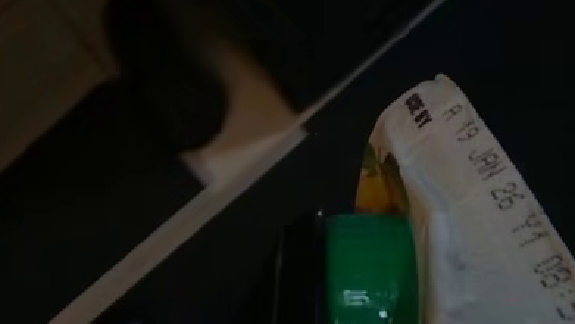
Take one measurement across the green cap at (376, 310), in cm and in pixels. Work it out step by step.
True size ≈ 1.2 cm
Edge pixels: (328, 310), (418, 310)
Size in pixels = 418 − 328 = 90 px
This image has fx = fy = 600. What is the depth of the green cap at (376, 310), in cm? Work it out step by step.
Distance from the camera = focal length × true size / size in pixels = 600 × 1.2 / 90 = 8.0 cm
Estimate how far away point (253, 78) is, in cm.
68.9
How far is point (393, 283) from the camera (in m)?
0.082
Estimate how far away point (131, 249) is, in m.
0.660
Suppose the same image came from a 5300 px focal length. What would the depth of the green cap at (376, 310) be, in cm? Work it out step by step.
Distance from the camera = focal length × true size / size in pixels = 5300 × 1.2 / 90 = 70.7 cm
